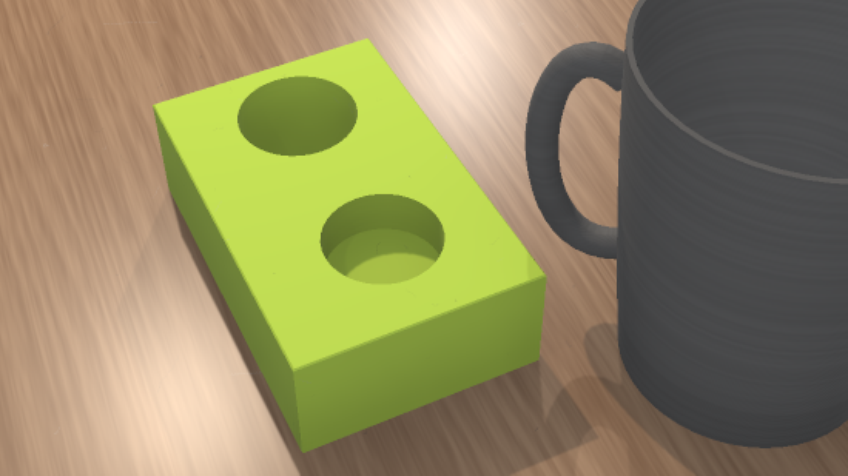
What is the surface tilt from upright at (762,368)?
5°
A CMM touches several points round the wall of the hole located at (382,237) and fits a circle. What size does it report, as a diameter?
0.038m
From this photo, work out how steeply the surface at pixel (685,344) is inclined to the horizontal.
85°
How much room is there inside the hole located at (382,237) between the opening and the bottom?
0.016m
